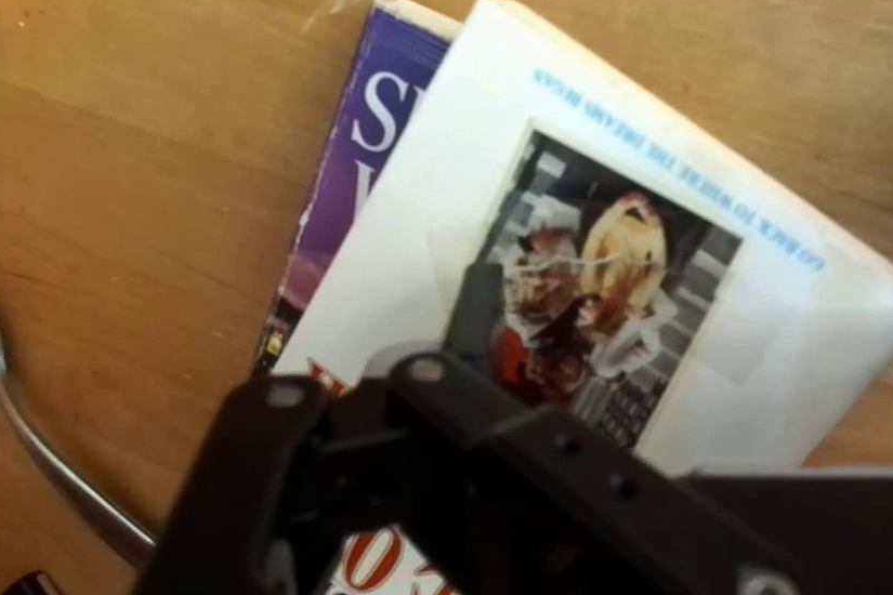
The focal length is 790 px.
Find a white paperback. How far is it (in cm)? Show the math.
Pixel: (705, 320)
Opposite edges: (380, 178), (826, 431)
Size in the image = sqrt((826 - 380)^2 + (431 - 178)^2) = 513 px
Physical size ≈ 10.5 cm
Distance from the camera = focal length * physical size / size in the image = 790 * 10.5 / 513 = 16.2 cm
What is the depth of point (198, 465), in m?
0.095
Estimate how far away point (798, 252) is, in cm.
14.9
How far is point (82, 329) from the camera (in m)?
0.278
